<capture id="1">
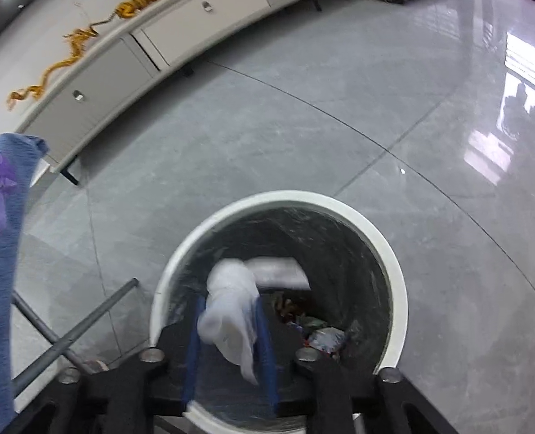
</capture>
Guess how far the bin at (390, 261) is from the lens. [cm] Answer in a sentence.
The bin at (390, 261) sits 22.1cm from the camera.

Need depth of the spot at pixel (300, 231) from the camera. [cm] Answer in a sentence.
The spot at pixel (300, 231) sits 30.8cm from the camera.

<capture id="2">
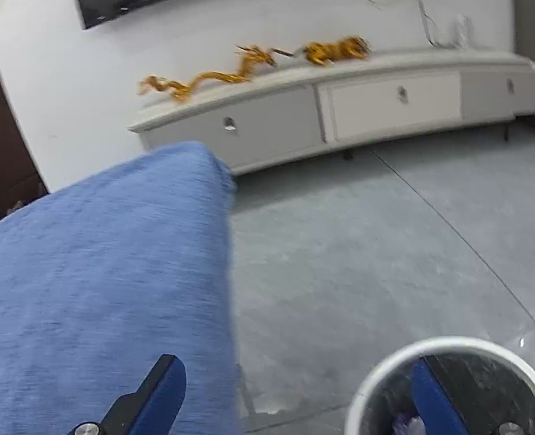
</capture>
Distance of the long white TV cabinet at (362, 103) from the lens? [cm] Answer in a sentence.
The distance between the lens and the long white TV cabinet at (362, 103) is 120.8cm.

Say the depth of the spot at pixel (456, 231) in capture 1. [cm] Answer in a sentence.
From where the picture was taken, the spot at pixel (456, 231) in capture 1 is about 45.8cm away.

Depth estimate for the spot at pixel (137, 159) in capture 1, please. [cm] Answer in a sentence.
The camera's distance to the spot at pixel (137, 159) in capture 1 comes out to 93.6cm.

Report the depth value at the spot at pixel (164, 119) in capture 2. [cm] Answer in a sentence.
From the lens, the spot at pixel (164, 119) in capture 2 is about 111.8cm away.

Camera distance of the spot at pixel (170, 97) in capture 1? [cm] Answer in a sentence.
Relative to the camera, the spot at pixel (170, 97) in capture 1 sits at a depth of 110.5cm.

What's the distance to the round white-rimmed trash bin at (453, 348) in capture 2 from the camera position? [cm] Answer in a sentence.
Seen from the camera, the round white-rimmed trash bin at (453, 348) in capture 2 lies at a depth of 36.8cm.

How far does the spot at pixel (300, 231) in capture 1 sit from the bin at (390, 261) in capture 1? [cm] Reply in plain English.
Straight-line distance, the bin at (390, 261) in capture 1 to the spot at pixel (300, 231) in capture 1: 11.4cm.

